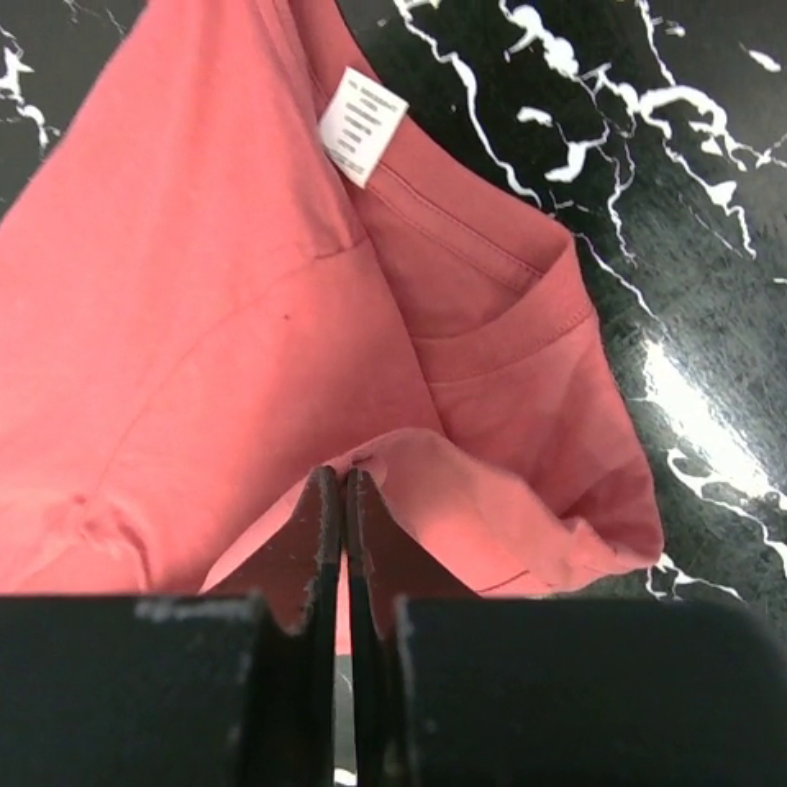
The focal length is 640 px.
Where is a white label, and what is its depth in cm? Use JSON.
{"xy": [361, 122], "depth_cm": 23.4}
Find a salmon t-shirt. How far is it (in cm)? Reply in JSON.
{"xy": [192, 320], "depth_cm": 28.5}
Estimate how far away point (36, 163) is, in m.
0.29
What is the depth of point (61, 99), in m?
0.27
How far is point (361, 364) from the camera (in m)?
0.26
